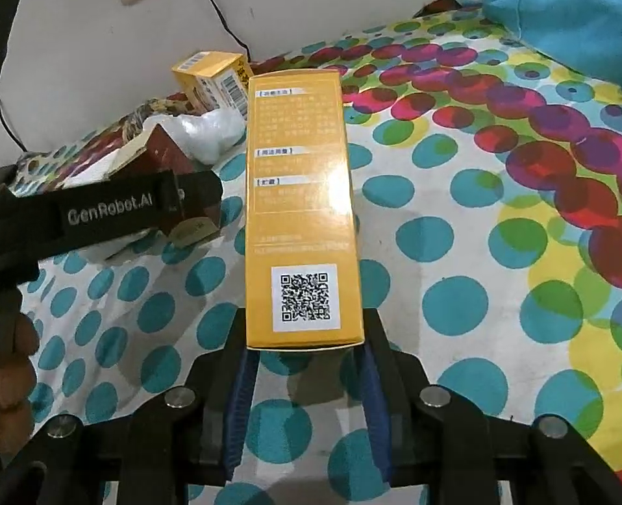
From where this photo was taken, how far away is pixel <335, 370>? Say it as you would aloud. fourteen centimetres
What's the z-distance of pixel <400, 235> from the camera? Say it as you would aloud. seventeen centimetres
distance camera pixel <116, 354>
Say it as you would aloud. nineteen centimetres
For my depth test, please say which of pixel <455, 112> and pixel <273, 292> is the farther object. pixel <455, 112>
Work out how far pixel <484, 72> is from pixel <116, 354>. Say it as you would aloud. twenty-seven centimetres
Between pixel <484, 72> and pixel <608, 291>, which is nearer the lens? pixel <608, 291>
What's the length of the vector from pixel <273, 292> to pixel <335, 370>? Say it as you would aloud. five centimetres
What distance is there between pixel <400, 235> and pixel <608, 291>? Say it as you would aloud. nine centimetres
